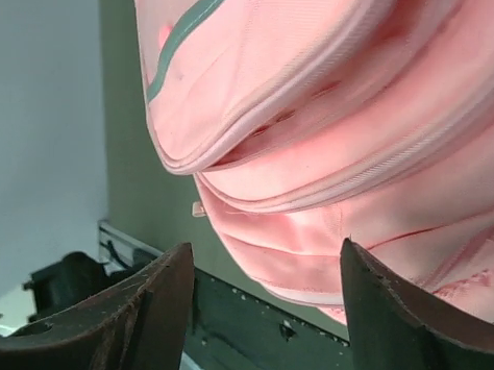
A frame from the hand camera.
Moving straight along its axis, the tool tip reaches the level of the bag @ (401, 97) after 35 millimetres.
To be in line with the bag, the fingertips should slide 46 millimetres right.
